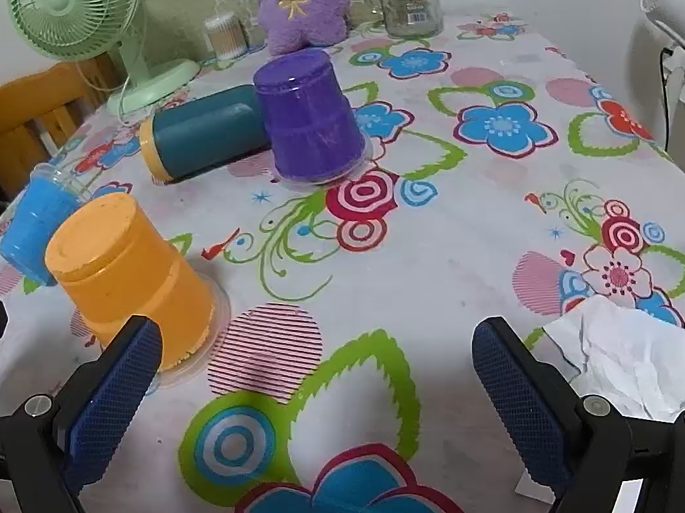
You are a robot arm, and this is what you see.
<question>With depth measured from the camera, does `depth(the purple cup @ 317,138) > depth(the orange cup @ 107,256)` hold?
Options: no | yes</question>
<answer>yes</answer>
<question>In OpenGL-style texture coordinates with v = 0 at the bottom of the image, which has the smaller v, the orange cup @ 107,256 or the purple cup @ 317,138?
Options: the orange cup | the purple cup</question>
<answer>the orange cup</answer>
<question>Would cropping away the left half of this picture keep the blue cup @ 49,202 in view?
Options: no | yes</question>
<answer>no</answer>
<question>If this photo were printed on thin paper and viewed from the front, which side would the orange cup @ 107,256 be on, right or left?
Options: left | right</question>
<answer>left</answer>
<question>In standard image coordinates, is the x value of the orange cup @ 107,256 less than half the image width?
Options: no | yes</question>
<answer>yes</answer>
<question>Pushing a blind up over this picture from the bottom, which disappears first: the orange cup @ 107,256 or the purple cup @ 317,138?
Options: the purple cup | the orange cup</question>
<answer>the orange cup</answer>
